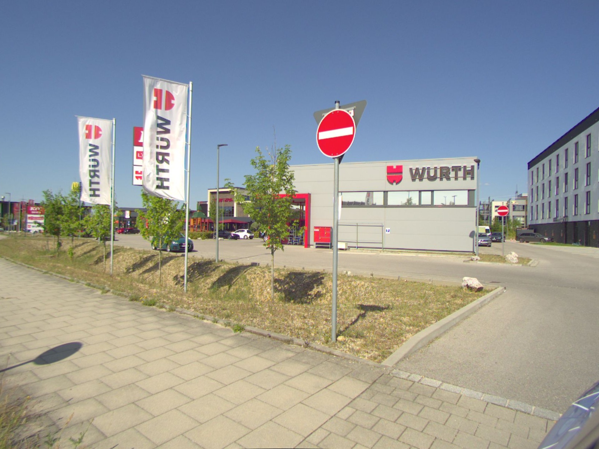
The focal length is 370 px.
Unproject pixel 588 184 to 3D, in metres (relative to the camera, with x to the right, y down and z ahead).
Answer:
(33.55, -4.51, 44.45)

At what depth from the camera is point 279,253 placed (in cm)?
2424

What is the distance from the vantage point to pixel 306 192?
99.2 ft

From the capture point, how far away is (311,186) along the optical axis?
101ft

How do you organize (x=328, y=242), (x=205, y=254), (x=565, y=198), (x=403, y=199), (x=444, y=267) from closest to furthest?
(x=444, y=267)
(x=205, y=254)
(x=403, y=199)
(x=328, y=242)
(x=565, y=198)

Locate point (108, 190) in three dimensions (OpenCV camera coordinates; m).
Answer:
(-10.67, -1.84, 20.32)

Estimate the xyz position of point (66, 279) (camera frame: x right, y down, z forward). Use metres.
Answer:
(-5.82, 1.33, 9.06)

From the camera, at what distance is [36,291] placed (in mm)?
7536

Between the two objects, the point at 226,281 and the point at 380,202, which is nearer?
the point at 226,281

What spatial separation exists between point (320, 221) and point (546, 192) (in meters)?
51.4

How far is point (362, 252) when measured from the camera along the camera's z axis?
25783mm

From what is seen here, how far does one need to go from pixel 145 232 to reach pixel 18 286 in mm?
7534

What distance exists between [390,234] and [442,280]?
646 inches

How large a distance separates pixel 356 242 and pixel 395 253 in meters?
4.74

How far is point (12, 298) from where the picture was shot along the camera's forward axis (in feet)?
22.9

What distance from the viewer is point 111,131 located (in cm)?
1764

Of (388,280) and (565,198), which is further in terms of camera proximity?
(565,198)

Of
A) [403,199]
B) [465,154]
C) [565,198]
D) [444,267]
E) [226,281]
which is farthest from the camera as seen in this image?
[565,198]

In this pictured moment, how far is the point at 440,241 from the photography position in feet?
89.4

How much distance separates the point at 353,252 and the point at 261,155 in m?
16.0

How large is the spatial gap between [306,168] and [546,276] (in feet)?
64.5

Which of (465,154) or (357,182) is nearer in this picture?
(465,154)

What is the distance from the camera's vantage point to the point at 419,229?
27.7 m
